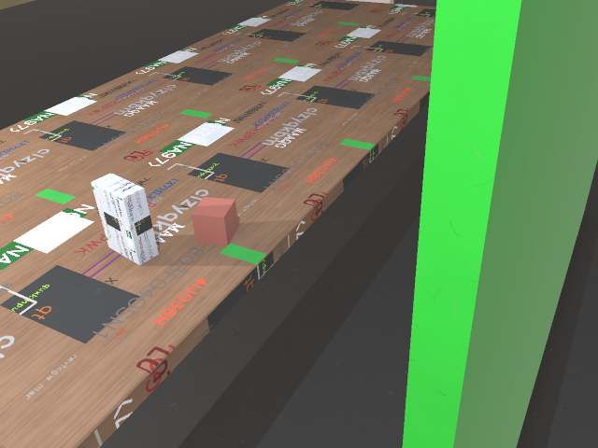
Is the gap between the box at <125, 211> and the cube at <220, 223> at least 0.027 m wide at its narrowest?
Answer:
Yes.
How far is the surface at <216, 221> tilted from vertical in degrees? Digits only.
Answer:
2
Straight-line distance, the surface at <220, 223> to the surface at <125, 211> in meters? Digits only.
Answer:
0.129
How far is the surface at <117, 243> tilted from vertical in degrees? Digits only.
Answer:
0
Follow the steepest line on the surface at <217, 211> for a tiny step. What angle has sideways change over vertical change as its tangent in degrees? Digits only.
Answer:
89
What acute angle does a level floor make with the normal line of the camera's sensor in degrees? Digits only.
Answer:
33
